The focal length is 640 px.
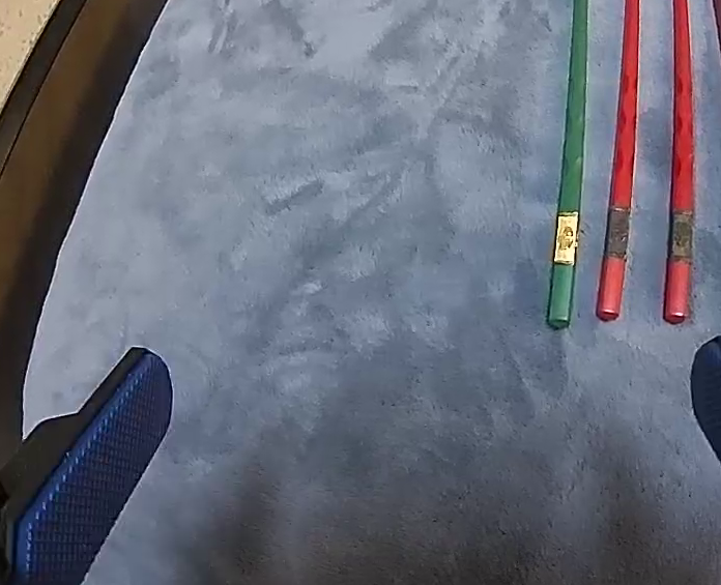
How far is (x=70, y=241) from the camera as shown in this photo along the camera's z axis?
272 millimetres

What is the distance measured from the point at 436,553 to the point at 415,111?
0.17 m

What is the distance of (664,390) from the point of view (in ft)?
0.61

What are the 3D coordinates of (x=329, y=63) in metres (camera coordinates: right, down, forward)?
(-0.014, -0.099, 0.266)

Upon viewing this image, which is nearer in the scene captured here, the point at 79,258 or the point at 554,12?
the point at 554,12

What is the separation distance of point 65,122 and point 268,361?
0.686 feet

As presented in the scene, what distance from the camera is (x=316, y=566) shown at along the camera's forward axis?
19.9 centimetres

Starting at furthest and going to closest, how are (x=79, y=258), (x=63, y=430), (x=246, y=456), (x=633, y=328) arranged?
(x=79, y=258)
(x=246, y=456)
(x=633, y=328)
(x=63, y=430)

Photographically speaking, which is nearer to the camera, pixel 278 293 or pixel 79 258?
pixel 278 293

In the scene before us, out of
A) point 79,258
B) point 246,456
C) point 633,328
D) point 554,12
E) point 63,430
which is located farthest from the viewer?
point 79,258

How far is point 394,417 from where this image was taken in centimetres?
20.9

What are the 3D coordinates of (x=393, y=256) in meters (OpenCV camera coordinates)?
(0.012, -0.013, 0.229)

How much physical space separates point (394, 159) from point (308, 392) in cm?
9.4

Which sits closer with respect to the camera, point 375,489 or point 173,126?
point 375,489

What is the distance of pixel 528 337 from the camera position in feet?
0.68

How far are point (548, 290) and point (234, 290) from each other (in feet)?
0.38

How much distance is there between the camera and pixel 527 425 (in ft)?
0.65

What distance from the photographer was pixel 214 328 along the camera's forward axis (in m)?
0.24

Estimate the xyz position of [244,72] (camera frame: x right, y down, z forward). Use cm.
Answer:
(-5.5, -9.9, 27.7)

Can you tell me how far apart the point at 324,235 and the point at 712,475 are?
0.16 meters

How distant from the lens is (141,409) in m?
0.11

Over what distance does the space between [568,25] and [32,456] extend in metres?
0.25

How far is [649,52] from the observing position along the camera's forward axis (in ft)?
0.75
